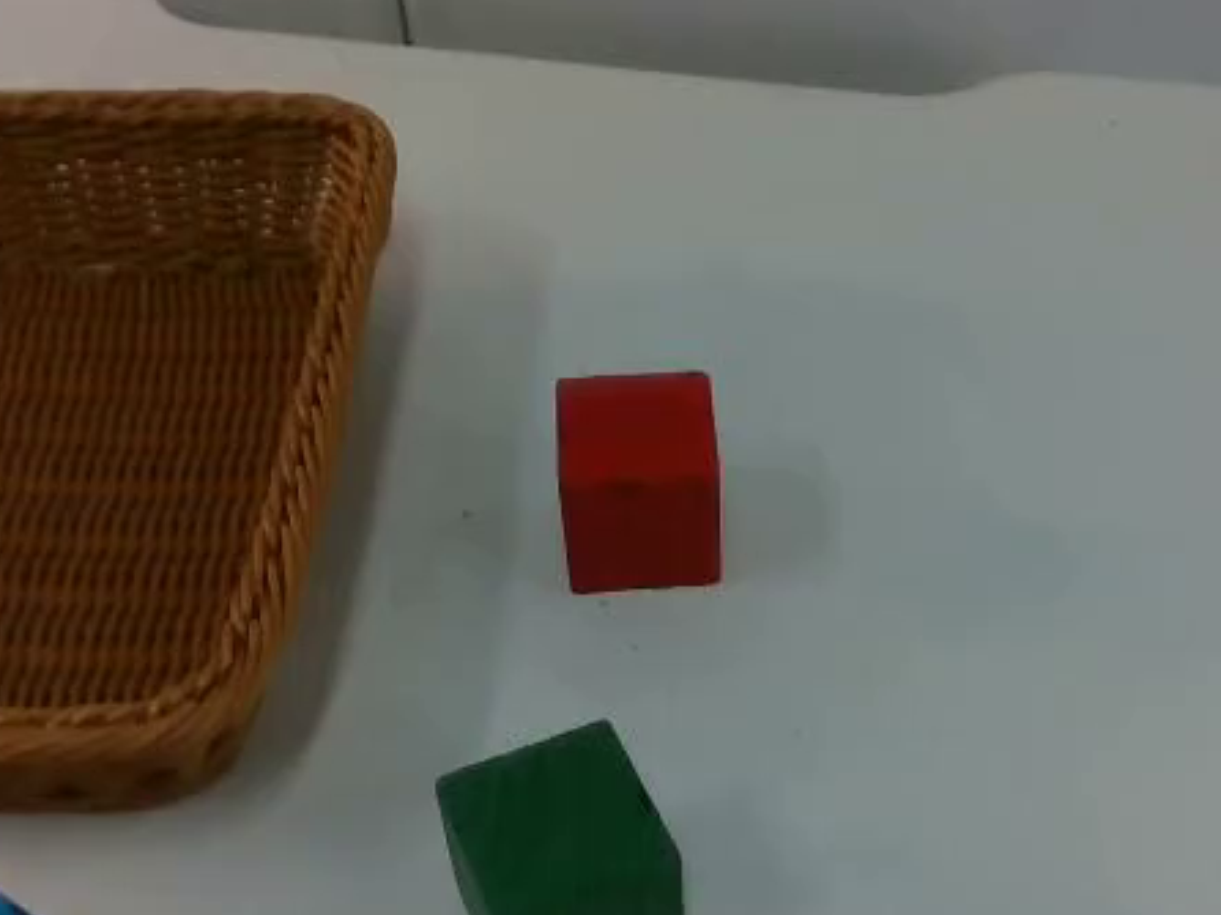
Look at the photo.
Q1. Working up from the photo's lower edge, would the green cube @ 559,867 be met later than the red cube @ 636,480?
A1. No

Q2. Which half of the frame is the worse place to drop a tool that must not touch the basket @ 291,530, left or right?
A2. Left

Q3. Scanning the photo from top to bottom, which of the green cube @ 559,867 or the red cube @ 636,480 would you reach first?
A3. The red cube

